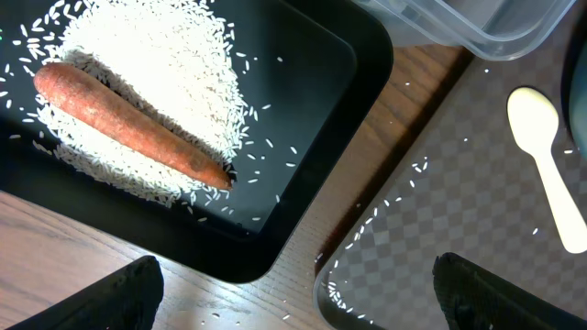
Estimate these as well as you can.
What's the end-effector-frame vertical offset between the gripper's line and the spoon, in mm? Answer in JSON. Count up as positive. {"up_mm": 9}
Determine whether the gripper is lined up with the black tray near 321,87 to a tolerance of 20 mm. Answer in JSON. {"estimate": false}
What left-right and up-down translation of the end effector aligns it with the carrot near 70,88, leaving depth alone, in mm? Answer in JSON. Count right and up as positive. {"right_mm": -128, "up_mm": 38}
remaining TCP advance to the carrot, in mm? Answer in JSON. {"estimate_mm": 99}
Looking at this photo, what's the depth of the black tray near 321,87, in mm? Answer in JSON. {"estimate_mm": 206}
